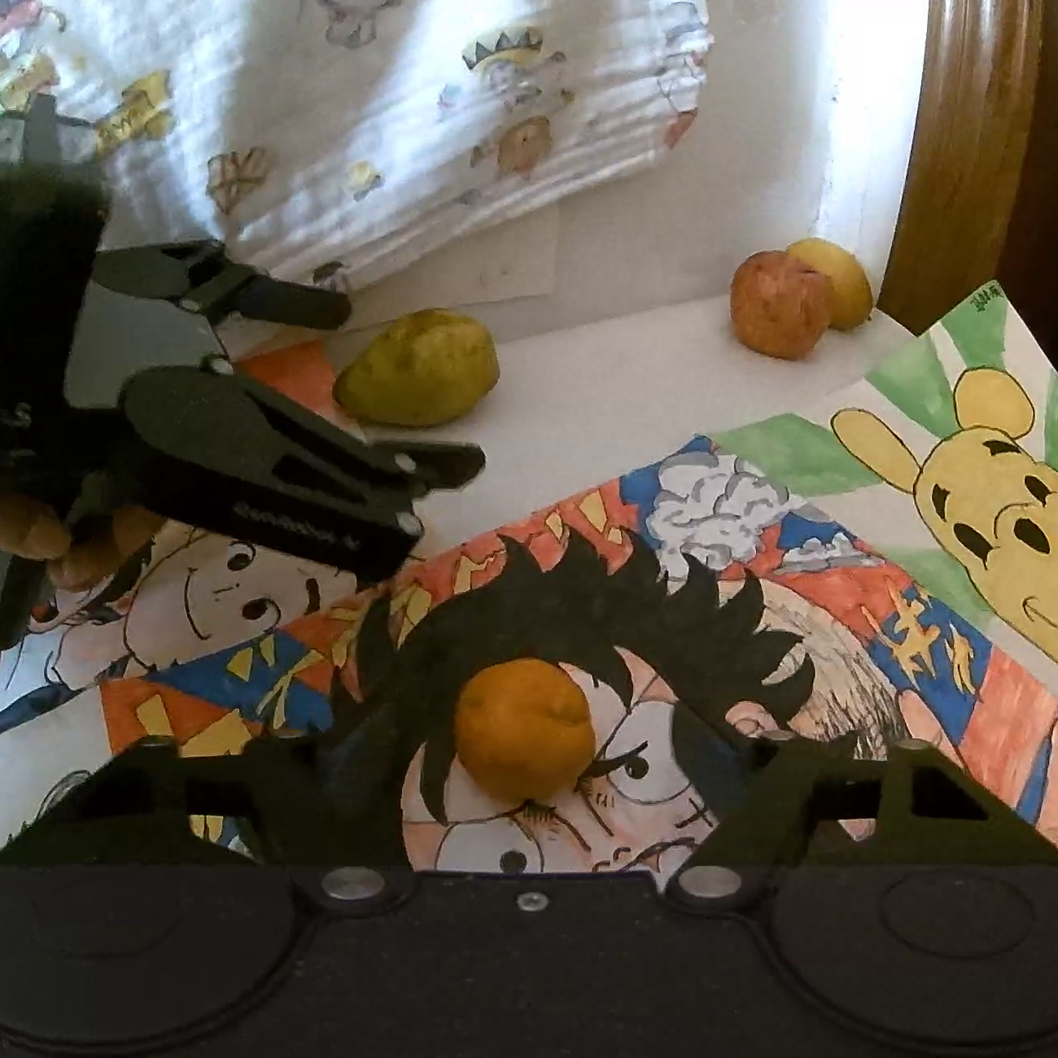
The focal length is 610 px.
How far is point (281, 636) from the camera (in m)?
0.194
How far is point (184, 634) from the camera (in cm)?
19.5
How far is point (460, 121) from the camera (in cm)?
20.3
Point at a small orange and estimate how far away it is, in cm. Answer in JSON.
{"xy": [526, 728], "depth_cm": 14.7}
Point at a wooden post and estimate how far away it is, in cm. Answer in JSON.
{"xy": [965, 137], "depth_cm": 22.4}
